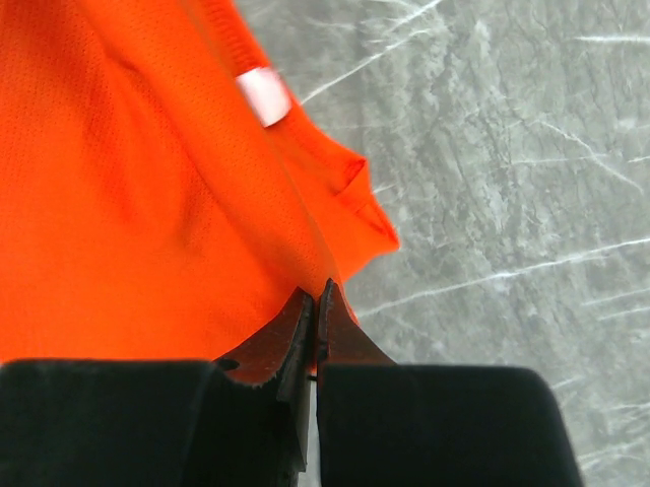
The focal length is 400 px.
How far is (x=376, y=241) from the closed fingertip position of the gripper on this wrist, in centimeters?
9.4

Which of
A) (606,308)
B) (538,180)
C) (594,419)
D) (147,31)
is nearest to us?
(147,31)

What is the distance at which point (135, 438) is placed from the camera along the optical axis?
0.030 m

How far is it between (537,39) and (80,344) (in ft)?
0.986

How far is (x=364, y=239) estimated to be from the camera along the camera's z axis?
9.10 inches

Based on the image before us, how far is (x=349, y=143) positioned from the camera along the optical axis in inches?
8.67

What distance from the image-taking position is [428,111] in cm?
22.9

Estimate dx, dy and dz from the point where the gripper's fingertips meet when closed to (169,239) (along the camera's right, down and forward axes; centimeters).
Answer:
(-7.0, -1.9, 3.3)

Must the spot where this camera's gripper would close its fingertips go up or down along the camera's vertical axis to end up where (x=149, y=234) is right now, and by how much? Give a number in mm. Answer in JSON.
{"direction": "up", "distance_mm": 21}

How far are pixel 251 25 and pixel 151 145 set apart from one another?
0.077 metres

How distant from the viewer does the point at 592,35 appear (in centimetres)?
24.7

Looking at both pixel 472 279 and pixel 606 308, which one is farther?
pixel 606 308

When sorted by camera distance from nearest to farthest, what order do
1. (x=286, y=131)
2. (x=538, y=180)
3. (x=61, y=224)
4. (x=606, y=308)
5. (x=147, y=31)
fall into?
1. (x=147, y=31)
2. (x=61, y=224)
3. (x=286, y=131)
4. (x=538, y=180)
5. (x=606, y=308)

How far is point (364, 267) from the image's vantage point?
24.3 cm

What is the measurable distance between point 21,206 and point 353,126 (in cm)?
15.9

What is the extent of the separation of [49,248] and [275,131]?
11.6 centimetres

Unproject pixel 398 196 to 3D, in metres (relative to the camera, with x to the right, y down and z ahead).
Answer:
(0.039, -0.027, 0.238)

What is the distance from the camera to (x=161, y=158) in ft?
0.555

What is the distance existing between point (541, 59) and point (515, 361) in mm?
213

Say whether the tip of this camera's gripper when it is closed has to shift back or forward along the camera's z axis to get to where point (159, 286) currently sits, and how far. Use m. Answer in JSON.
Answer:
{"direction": "forward", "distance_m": 0.039}

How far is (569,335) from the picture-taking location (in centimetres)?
31.4

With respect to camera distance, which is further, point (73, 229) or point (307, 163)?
point (307, 163)

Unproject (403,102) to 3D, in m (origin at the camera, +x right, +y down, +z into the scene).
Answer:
(0.040, -0.078, 0.223)

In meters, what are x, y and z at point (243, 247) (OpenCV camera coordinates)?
(-0.041, 0.003, 0.182)

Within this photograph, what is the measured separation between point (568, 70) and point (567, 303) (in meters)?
0.168

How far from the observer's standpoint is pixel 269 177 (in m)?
0.153

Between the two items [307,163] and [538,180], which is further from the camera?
[538,180]
